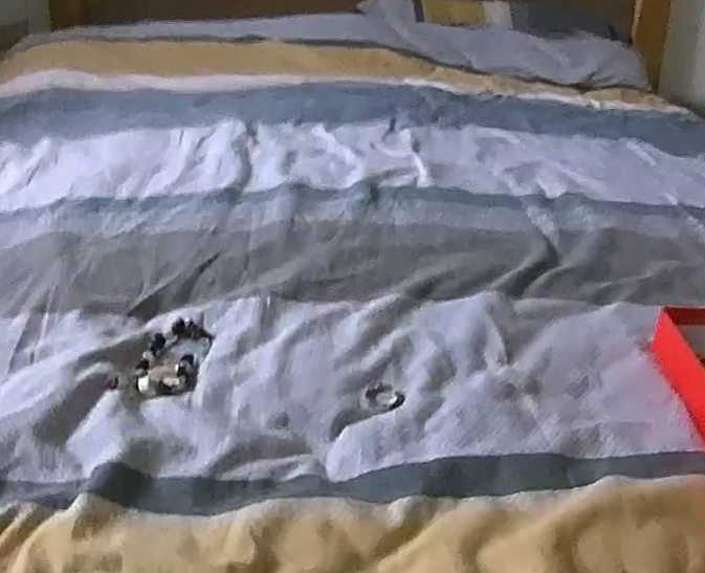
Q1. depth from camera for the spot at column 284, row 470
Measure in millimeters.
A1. ~333 mm.

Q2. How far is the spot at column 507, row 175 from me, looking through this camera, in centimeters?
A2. ~80.6 cm.

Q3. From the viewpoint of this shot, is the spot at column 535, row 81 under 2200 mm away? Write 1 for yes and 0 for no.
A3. 1

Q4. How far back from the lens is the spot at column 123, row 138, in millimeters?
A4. ~952 mm.

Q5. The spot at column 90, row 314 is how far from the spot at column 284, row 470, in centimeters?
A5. ~22.9 cm.

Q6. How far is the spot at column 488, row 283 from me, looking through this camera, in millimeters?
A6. ~523 mm.

